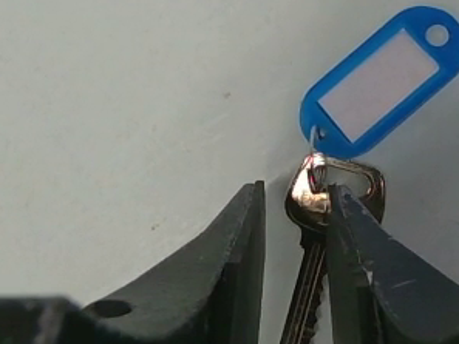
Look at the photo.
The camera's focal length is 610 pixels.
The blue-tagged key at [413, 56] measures 0.9 inches across.
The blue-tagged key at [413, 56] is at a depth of 6.2 inches.
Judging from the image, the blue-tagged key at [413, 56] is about 1.9 inches long.
